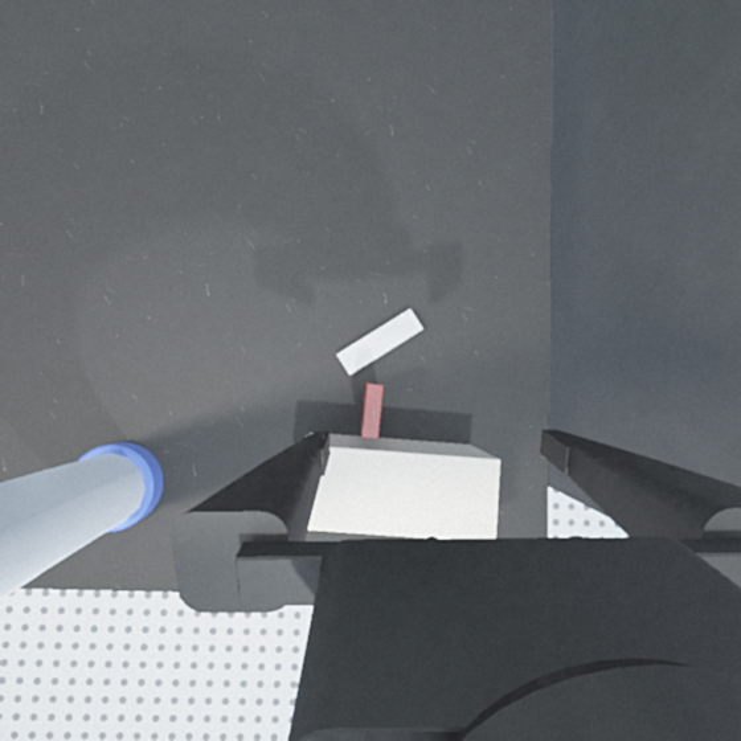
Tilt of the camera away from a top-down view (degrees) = 4
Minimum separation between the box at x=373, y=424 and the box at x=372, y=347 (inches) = 0.7
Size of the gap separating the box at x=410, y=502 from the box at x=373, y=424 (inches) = 0.5
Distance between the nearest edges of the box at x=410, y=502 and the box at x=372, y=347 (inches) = 2.7
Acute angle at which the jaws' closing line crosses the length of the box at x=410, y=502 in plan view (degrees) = 5
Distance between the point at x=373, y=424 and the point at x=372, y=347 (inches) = 4.4
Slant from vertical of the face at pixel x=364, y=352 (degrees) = 90
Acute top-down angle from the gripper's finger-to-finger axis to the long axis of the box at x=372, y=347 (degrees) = 32
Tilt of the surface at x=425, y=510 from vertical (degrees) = 90
